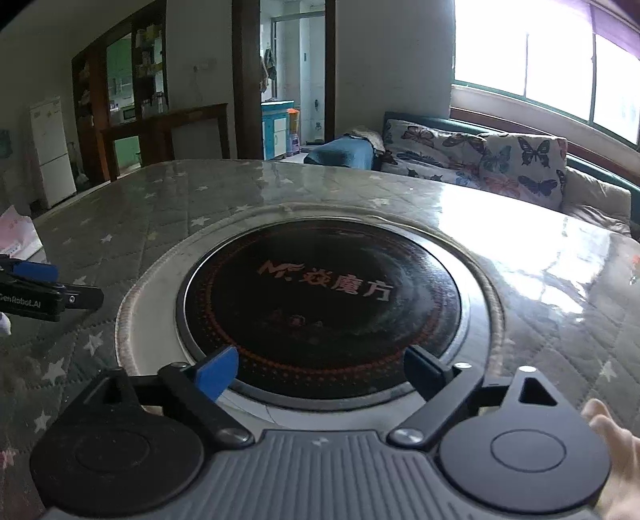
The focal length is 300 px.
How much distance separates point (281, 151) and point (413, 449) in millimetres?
3660

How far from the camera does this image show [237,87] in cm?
198.6

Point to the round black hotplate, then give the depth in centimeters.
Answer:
[320, 300], 22.5 centimeters

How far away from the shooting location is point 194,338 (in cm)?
18.9

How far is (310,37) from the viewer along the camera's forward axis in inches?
129.79

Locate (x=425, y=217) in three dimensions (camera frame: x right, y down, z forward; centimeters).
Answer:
(12.9, -7.5, 35.0)

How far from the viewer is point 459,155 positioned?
1.458 metres

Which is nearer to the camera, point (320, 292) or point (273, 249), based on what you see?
point (320, 292)

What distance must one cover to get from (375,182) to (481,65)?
8.095ft

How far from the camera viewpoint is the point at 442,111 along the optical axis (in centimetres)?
160.0

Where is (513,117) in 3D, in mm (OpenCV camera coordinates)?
(1563, -1300, 1790)

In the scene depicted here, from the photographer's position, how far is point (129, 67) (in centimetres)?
299.4

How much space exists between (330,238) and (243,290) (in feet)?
0.367

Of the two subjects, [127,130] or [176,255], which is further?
[127,130]

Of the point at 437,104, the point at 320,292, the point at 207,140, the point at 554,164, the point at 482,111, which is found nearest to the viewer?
the point at 320,292

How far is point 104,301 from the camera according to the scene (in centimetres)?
21.3

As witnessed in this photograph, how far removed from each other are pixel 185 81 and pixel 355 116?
1629 millimetres

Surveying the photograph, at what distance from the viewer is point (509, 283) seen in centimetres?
23.5
